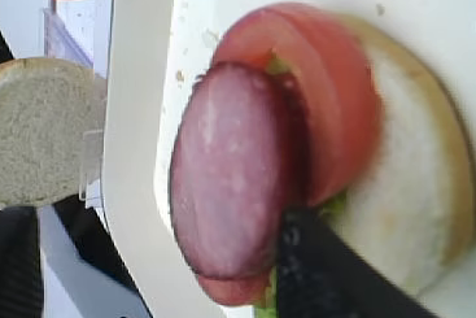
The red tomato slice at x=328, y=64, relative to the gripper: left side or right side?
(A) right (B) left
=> (A) right
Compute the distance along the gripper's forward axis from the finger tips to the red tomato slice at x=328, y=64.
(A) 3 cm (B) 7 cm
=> (A) 3 cm
